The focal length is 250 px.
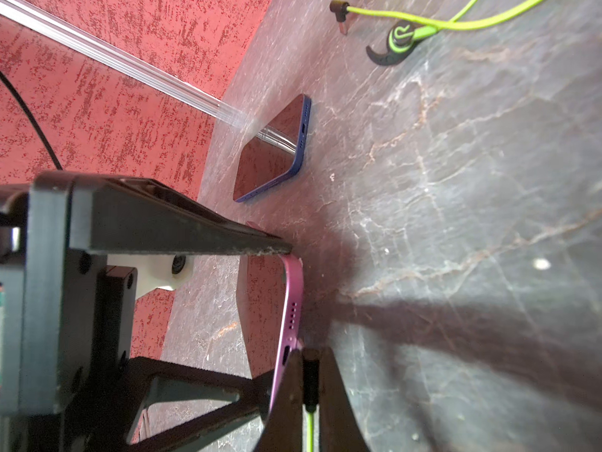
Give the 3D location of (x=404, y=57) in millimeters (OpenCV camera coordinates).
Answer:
(55, -84, 132)

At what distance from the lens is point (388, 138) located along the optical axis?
0.131 metres

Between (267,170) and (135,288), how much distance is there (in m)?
0.146

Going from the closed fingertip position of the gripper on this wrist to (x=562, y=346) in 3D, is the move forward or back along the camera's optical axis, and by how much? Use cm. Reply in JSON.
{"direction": "back", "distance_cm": 3.3}

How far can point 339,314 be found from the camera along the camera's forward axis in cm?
13.2

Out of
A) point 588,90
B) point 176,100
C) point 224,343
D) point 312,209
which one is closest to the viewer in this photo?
point 588,90

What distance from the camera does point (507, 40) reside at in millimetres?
91

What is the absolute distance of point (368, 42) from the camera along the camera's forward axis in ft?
0.545

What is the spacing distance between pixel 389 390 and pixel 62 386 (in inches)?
4.40

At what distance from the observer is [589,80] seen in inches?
2.73

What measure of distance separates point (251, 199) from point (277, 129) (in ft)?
0.266

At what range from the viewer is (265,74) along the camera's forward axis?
37.1 cm

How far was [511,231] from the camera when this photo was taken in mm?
77

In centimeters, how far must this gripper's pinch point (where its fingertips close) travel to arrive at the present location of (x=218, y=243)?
5.5

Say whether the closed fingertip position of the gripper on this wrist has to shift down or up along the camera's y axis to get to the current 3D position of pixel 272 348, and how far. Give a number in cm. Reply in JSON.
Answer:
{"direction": "down", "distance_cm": 3.0}

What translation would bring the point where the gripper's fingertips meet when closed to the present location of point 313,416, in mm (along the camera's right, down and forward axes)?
(3, 29, 16)

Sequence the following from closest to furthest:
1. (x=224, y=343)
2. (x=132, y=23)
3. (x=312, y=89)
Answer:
1. (x=312, y=89)
2. (x=224, y=343)
3. (x=132, y=23)

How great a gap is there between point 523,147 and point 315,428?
0.135m

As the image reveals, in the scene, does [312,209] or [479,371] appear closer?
[479,371]

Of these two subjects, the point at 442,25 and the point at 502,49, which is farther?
the point at 442,25

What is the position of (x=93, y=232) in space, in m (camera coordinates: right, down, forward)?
(-0.062, 0.002, 0.076)

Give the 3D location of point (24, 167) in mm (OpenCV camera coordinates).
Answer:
(-554, -109, 516)

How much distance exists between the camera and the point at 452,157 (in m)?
0.099

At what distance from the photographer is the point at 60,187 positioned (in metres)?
0.073

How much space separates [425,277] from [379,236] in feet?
0.099

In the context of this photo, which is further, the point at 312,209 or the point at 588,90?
the point at 312,209

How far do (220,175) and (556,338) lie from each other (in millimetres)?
477
